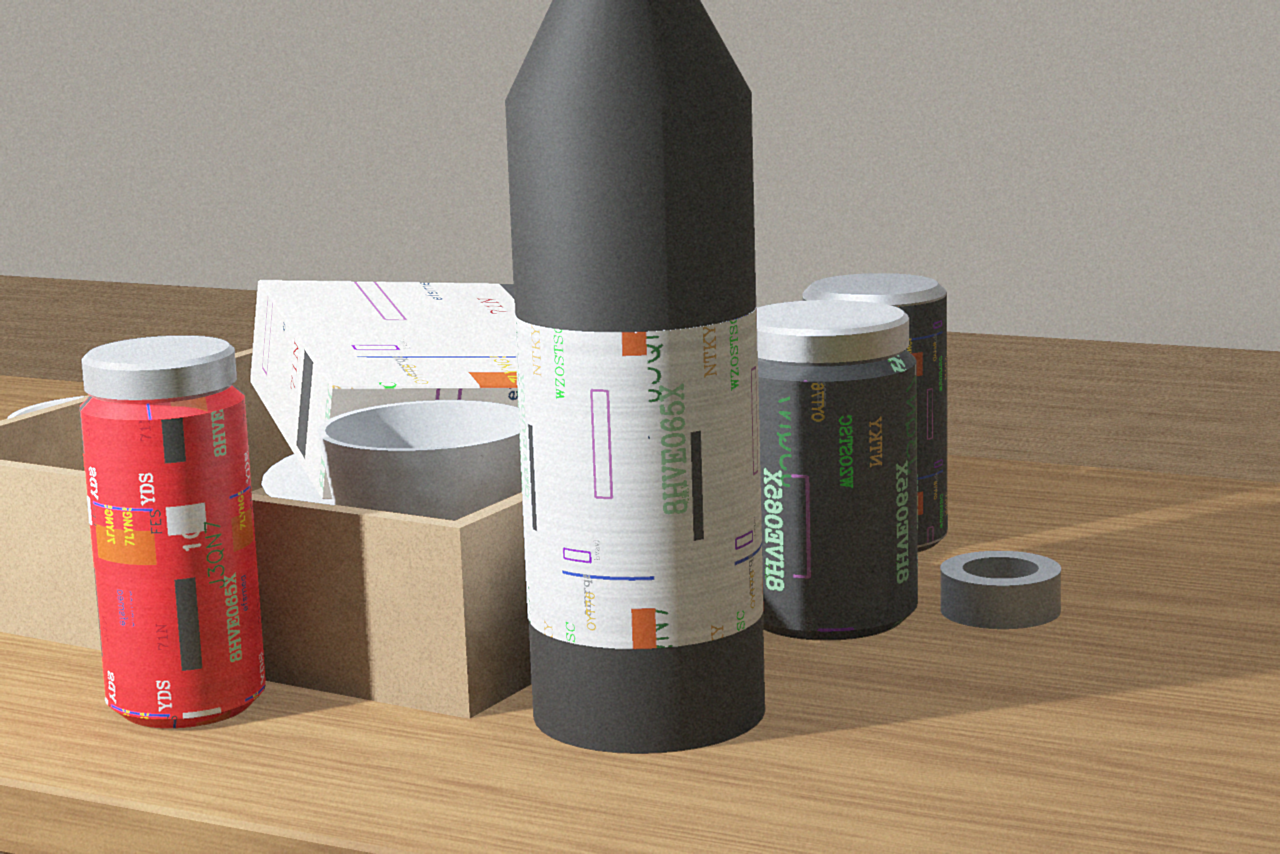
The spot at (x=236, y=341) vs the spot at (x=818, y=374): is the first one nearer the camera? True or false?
False.
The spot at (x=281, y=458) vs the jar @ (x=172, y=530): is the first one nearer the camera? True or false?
False.
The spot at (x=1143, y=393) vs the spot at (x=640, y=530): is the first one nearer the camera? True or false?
False.
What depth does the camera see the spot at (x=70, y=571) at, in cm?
It's 99 cm away.
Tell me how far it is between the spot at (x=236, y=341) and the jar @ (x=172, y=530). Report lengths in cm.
I'd say 518 cm.
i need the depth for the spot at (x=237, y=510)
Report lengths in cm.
It's roughly 89 cm from the lens.
